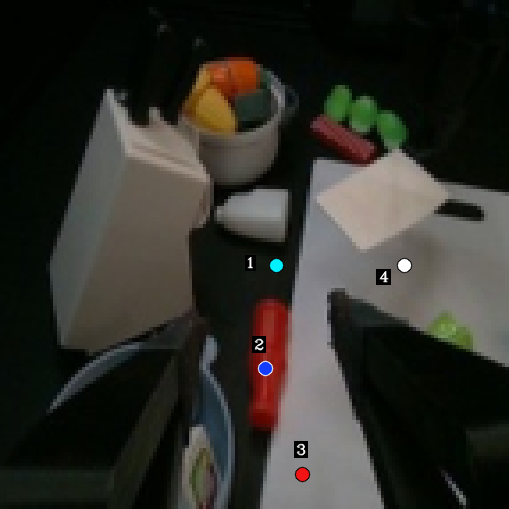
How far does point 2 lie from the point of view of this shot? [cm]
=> 34.6 cm
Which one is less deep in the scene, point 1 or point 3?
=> point 3
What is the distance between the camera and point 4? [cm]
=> 43.9 cm
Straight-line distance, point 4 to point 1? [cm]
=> 12.1 cm
